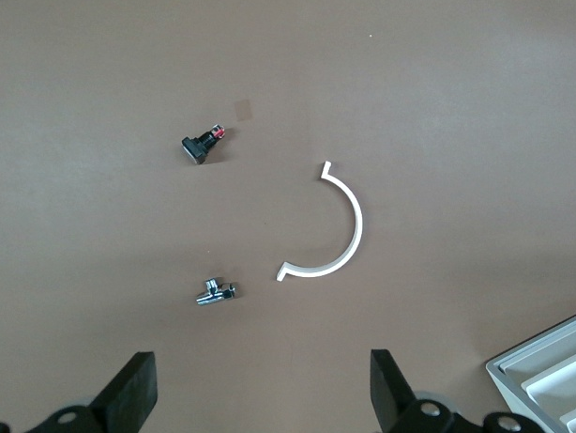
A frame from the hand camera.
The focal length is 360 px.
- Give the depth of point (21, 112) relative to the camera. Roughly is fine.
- 565 millimetres.
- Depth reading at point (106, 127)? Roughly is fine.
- About 563 millimetres.
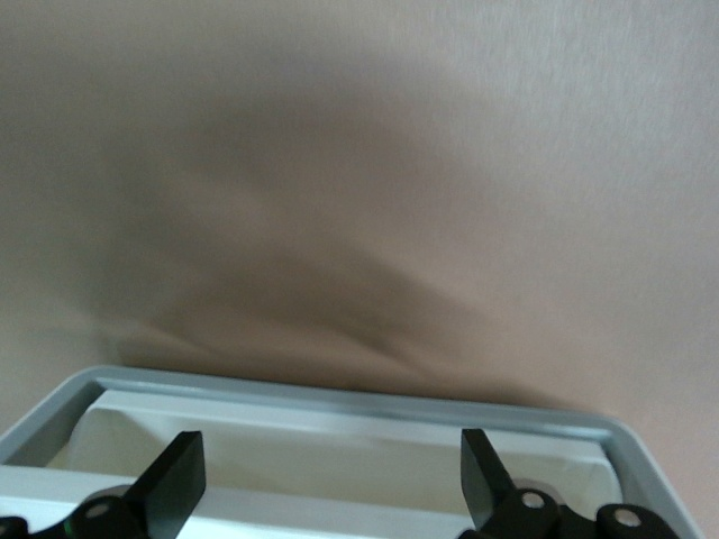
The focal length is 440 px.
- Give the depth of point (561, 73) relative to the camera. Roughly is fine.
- 152 millimetres.
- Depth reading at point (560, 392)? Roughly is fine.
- About 214 millimetres.
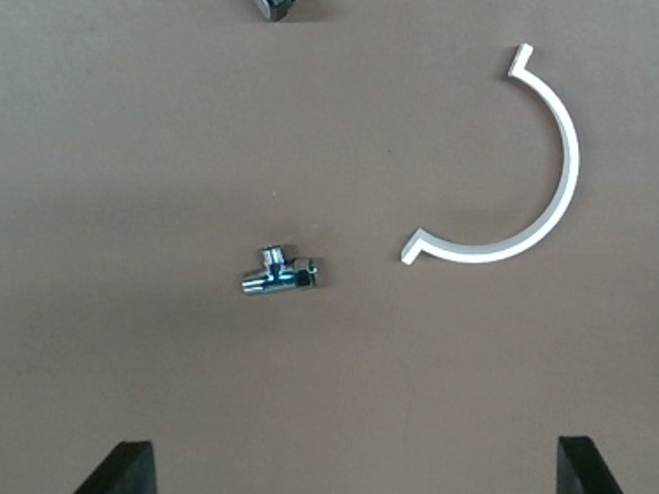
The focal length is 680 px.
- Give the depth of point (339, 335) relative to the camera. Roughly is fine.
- 584 millimetres.
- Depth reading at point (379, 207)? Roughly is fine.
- About 554 millimetres.
